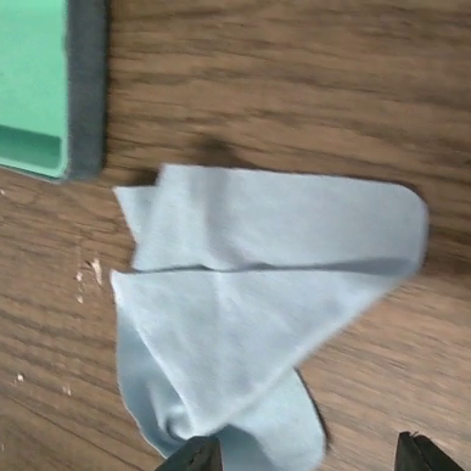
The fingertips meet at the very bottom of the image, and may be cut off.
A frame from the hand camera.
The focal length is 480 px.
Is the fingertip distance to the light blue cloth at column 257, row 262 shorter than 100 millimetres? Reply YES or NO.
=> YES
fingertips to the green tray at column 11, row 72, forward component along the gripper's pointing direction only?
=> about 126 millimetres
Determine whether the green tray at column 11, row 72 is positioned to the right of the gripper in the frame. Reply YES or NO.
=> NO
